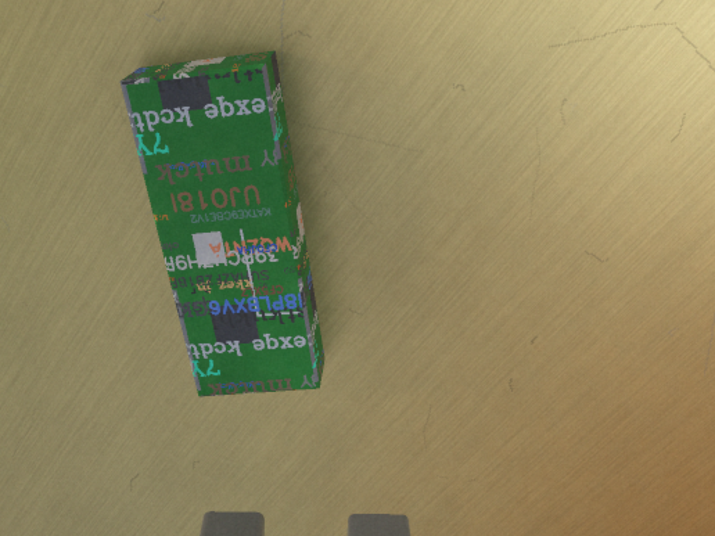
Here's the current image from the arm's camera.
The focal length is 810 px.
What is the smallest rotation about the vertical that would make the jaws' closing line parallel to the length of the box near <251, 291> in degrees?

80°.

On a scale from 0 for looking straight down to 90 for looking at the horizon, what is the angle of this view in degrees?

25°.

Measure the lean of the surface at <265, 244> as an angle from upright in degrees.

90°.

